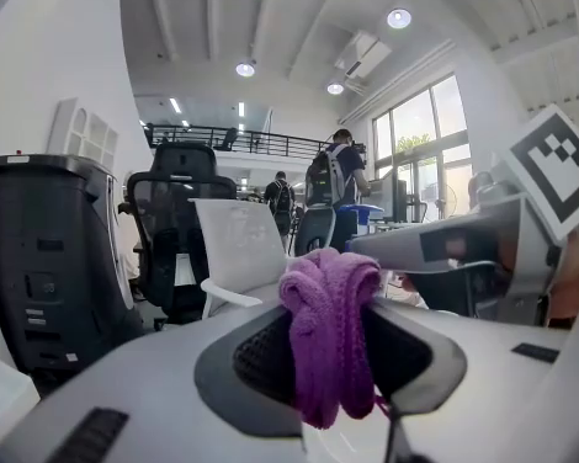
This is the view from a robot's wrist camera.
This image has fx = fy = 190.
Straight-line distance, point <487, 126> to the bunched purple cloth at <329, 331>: 430 cm.
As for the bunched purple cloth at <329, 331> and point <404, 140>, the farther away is point <404, 140>.
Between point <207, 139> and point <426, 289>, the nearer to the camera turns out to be point <426, 289>.
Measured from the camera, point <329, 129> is 585 cm away.
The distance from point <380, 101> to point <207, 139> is 539 cm.
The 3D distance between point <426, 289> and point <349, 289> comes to 10 cm.
